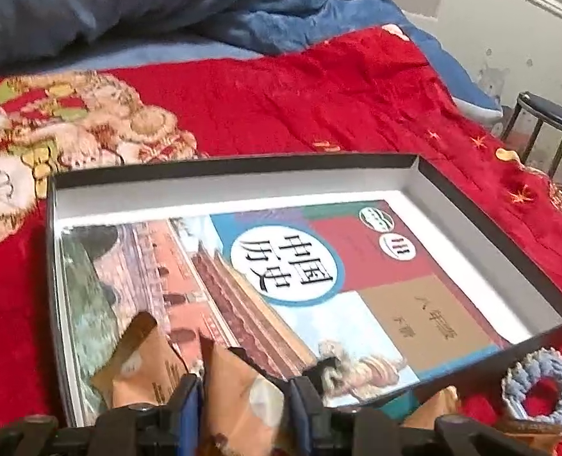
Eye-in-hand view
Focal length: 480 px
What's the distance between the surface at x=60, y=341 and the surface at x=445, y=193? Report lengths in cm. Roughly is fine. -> 33 cm.
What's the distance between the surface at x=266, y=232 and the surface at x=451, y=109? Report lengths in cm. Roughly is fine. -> 45 cm.
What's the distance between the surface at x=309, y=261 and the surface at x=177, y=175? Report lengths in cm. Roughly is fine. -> 11 cm.
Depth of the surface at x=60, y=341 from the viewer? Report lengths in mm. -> 204 mm.
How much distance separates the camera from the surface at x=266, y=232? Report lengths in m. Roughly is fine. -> 0.34 m.
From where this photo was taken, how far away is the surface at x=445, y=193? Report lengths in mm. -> 406 mm.
